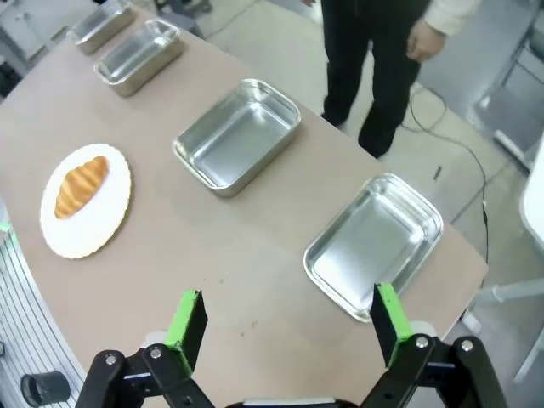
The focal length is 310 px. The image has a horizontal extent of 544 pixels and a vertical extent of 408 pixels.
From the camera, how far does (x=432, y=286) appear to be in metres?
0.402

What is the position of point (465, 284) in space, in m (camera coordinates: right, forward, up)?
(0.297, 0.398, -0.114)

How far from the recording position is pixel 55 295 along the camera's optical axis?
1.461 ft

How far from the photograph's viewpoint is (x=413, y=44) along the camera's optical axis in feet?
2.160

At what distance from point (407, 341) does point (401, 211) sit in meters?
0.373

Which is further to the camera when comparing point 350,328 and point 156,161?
point 156,161

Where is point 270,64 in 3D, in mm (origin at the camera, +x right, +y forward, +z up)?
(-11, 1763, 912)

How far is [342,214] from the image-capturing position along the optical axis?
399mm

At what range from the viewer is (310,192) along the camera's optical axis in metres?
0.463

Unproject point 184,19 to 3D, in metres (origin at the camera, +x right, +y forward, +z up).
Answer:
(-0.447, 1.295, 0.967)

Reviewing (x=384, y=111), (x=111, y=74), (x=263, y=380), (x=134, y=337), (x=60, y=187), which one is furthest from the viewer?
(x=384, y=111)

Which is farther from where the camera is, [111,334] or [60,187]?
[60,187]

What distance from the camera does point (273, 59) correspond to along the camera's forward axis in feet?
5.823

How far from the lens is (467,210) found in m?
1.314

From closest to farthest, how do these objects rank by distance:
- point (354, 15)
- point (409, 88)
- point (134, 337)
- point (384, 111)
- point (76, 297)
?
point (134, 337) → point (76, 297) → point (354, 15) → point (409, 88) → point (384, 111)

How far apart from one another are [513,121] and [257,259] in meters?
1.924

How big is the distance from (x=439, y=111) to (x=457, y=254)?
140.9cm

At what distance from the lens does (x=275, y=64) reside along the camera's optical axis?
1759mm

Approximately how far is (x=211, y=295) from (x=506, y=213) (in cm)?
157.1

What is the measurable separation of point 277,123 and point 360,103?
1.284 m

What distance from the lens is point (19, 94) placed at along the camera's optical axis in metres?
0.639

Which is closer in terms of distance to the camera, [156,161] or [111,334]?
[111,334]

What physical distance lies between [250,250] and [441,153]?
1.384m
